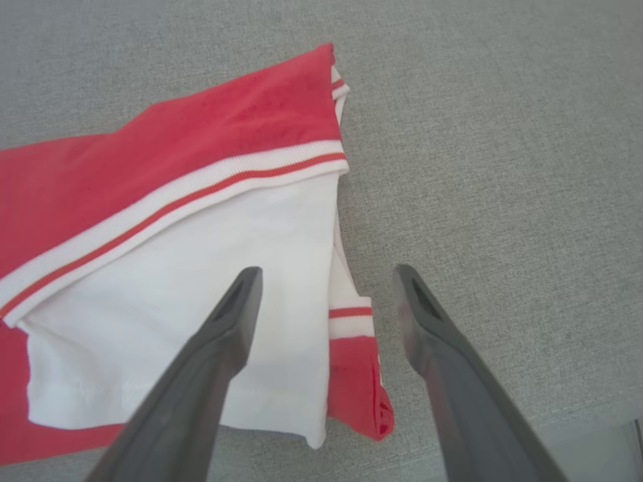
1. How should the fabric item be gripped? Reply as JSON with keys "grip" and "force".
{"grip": "pinch an edge or corner", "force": "gentle"}
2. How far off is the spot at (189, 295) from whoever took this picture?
14.5 cm.
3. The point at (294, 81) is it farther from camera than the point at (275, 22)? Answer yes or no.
No.
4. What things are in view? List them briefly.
Red and white garment, grey surface, two gripper fingers
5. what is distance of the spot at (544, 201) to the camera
17.0 cm.
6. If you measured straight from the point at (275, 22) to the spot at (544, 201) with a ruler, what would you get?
19.1 cm.
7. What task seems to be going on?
Folding a garment
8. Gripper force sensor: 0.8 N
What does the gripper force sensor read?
0.8 N
